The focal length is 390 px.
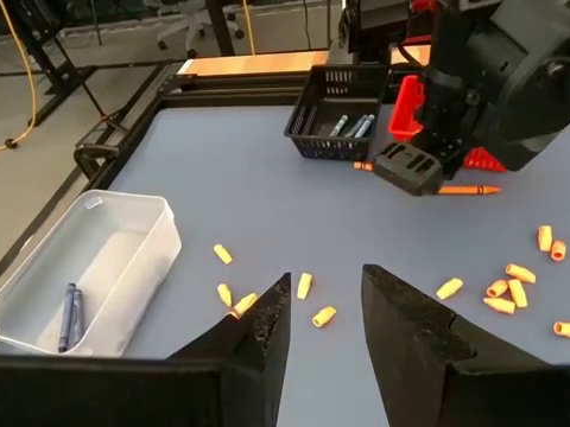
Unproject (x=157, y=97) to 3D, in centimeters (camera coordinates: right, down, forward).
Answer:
(-22.8, -20.7, 68.6)

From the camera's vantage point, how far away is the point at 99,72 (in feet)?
9.626

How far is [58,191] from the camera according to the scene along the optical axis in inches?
79.82

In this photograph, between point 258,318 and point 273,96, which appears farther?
point 273,96

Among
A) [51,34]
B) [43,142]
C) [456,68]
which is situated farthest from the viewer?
[51,34]

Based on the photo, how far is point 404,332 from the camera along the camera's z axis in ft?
0.246

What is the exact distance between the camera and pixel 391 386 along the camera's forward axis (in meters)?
0.082

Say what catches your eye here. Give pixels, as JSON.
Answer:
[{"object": "black mesh basket", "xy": [339, 108]}, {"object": "clear smooth-walled bin", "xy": [78, 273]}]

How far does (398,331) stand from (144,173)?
21.68 inches

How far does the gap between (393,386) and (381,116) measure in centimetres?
52.2

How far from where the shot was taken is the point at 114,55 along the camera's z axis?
122.20 inches

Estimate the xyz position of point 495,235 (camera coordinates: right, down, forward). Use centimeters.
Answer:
(21.6, 2.3, 39.3)

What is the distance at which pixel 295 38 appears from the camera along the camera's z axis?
2639mm

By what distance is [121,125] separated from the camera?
2361 mm

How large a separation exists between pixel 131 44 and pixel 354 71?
3190 millimetres

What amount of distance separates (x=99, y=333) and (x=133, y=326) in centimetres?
5.0

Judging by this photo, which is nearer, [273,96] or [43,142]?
[273,96]

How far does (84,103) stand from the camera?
2621mm
